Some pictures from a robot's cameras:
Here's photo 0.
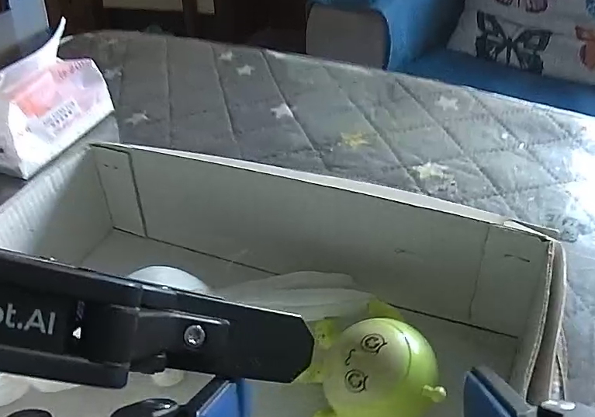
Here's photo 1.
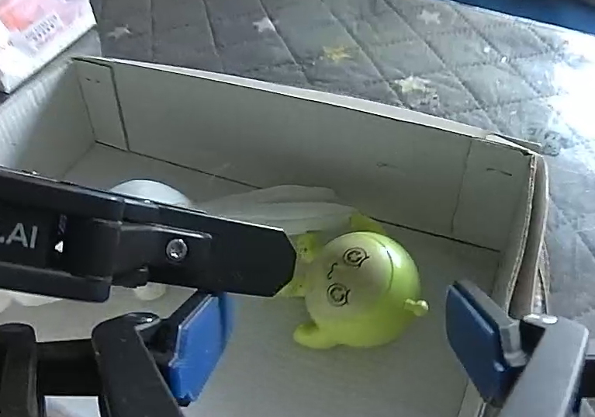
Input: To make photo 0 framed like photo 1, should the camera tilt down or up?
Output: down
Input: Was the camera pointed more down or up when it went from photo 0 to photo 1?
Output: down
